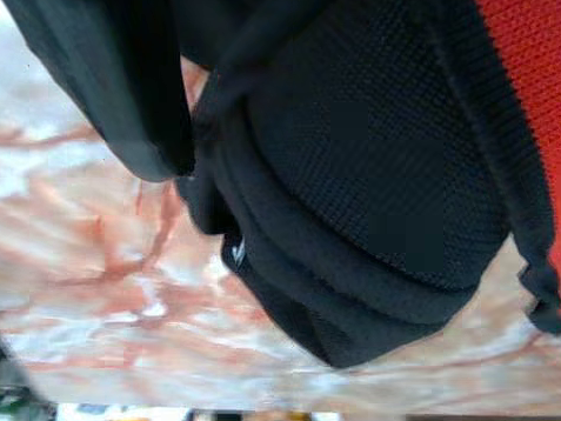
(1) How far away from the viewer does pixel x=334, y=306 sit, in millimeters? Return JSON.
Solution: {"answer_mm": 84}
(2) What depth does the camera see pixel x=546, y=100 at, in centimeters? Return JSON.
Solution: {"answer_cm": 6.0}
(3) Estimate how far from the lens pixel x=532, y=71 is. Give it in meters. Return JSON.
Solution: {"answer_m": 0.058}
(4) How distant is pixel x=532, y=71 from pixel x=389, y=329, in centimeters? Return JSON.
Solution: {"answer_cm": 4.8}
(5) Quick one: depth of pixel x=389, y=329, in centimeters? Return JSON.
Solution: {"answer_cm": 8.4}
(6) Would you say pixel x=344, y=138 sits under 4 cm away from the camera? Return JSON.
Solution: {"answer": false}
